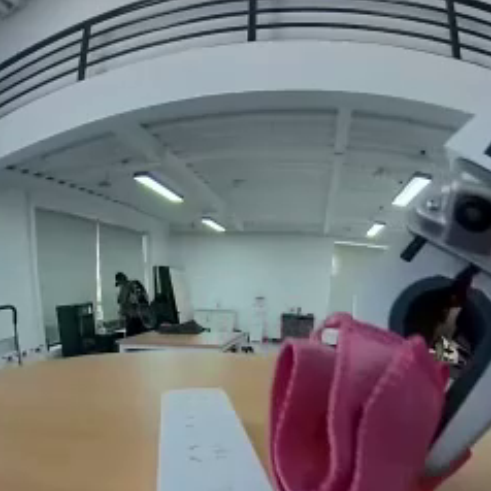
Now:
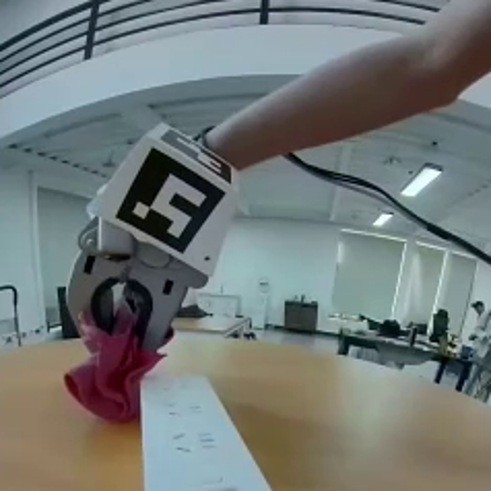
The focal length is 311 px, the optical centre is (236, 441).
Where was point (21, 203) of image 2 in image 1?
[19, 223]
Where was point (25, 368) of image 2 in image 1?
[28, 385]
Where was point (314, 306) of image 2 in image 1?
[310, 318]
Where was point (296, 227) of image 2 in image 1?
[290, 241]
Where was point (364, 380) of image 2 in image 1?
hidden
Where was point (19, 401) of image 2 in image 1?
[14, 418]
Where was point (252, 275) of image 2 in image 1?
[248, 290]
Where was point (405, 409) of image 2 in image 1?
hidden
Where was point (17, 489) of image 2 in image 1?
out of view
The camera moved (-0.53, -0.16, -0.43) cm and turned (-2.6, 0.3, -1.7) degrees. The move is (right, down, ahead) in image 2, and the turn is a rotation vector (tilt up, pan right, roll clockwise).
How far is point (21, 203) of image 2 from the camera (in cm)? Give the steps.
Match in image 1: (19, 223)
Lens distortion: too large to triangulate
Depth ≈ 245.2 cm
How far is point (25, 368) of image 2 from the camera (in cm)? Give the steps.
Match in image 1: (28, 385)
Lens distortion: too large to triangulate
Depth ≈ 36.4 cm
